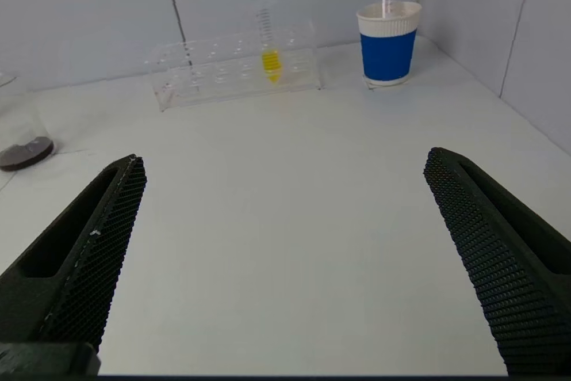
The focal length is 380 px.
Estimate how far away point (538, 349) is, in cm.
7.1
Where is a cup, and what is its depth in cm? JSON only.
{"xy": [387, 31], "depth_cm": 45.0}
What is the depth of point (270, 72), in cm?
52.4
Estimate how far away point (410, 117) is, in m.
0.428
